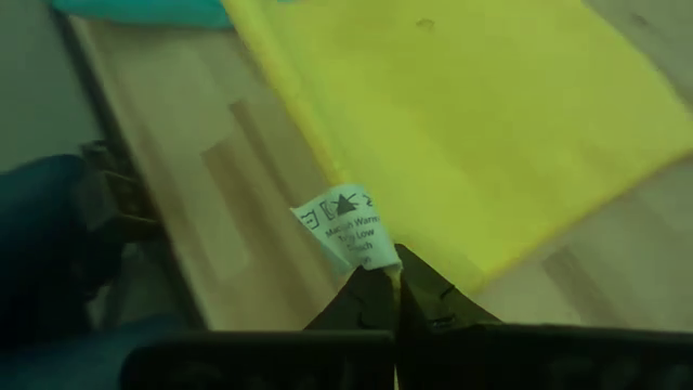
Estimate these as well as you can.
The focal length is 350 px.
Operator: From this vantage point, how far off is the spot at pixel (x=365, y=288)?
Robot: 0.074 m from the camera.
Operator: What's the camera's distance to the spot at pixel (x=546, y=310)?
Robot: 0.238 m, roughly.
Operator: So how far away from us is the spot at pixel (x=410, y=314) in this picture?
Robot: It's roughly 0.074 m from the lens.
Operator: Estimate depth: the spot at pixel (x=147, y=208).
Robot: 0.284 m, roughly.
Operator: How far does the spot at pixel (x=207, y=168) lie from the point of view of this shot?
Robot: Approximately 0.305 m.
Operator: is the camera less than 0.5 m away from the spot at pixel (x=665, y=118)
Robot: Yes
